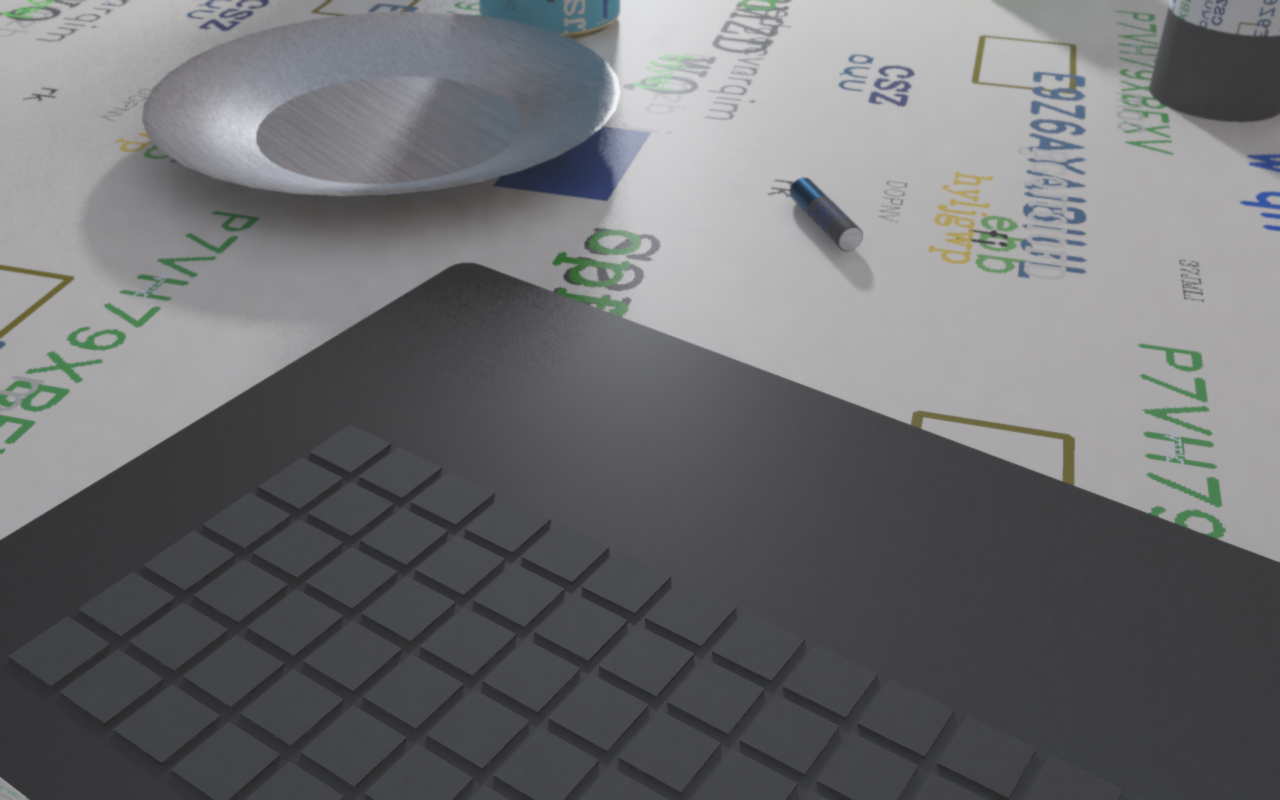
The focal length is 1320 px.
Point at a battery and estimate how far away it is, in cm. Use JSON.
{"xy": [826, 214], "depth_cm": 50.0}
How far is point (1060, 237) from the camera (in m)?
0.51
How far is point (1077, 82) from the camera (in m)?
0.63
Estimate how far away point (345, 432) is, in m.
0.38
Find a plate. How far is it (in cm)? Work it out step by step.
Pixel: (380, 103)
Edges: (144, 104), (616, 104)
Span in the image = 616 - 144 = 472 px
Physical span ~ 19.7 cm
Depth = focal length * physical span / span in the image = 1320 * 19.7 / 472 = 55.1 cm
